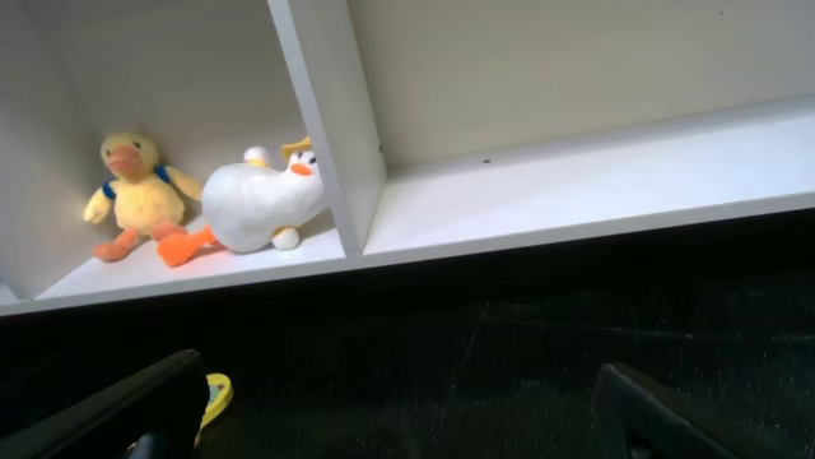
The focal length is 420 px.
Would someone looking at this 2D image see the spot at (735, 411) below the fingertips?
Yes.
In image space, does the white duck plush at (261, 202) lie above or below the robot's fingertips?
In the image, the white duck plush at (261, 202) is above the robot's fingertips.
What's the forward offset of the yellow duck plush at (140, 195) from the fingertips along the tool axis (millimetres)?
Still 313 millimetres.
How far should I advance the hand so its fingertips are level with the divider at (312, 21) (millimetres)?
The divider at (312, 21) is 243 millimetres ahead.
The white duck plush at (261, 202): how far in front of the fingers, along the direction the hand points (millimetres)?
Something like 230 millimetres.
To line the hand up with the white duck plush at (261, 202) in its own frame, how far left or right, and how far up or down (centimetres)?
Move the gripper 12.0 centimetres left and 6.2 centimetres down.
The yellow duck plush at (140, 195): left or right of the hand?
Pretty sure it's left.
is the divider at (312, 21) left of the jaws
yes
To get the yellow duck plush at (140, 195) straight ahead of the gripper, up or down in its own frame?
Move down.
